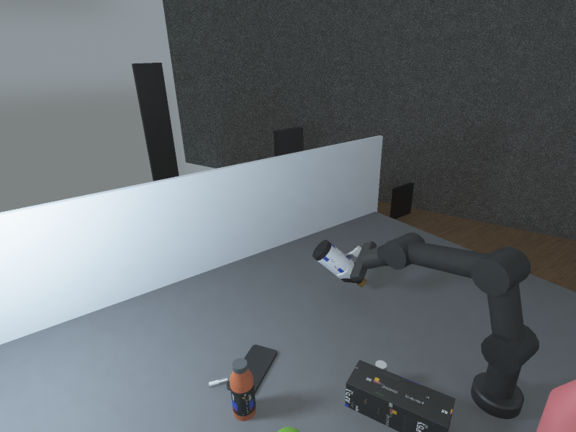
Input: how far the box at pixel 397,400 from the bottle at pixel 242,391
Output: roughly 0.311 meters
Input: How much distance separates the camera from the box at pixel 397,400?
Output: roughly 0.734 meters
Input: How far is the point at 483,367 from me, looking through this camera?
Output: roughly 0.892 meters
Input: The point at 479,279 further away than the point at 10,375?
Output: nope
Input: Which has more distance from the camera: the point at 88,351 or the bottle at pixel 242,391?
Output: the point at 88,351
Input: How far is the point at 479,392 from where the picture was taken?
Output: roughly 0.788 meters
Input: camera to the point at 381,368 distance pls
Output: roughly 0.818 meters
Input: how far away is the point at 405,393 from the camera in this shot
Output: roughly 0.749 meters
